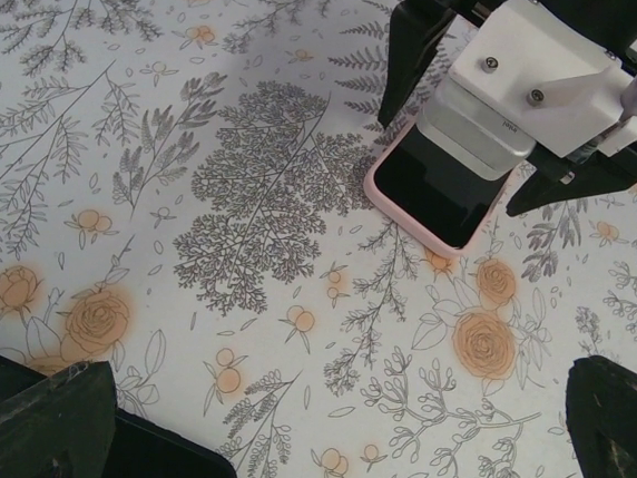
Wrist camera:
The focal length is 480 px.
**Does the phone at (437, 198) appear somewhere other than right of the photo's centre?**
No

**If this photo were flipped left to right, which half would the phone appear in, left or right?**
Left

